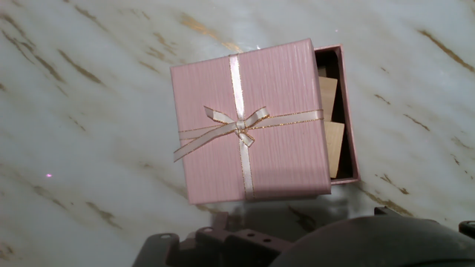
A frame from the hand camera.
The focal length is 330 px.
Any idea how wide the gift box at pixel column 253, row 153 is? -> Something like 15.0 centimeters.
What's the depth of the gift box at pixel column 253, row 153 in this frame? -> About 33.9 centimeters.
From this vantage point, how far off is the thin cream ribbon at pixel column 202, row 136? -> Around 35.1 centimeters.
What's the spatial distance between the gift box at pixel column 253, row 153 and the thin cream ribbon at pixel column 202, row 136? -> The distance is about 5.7 centimeters.
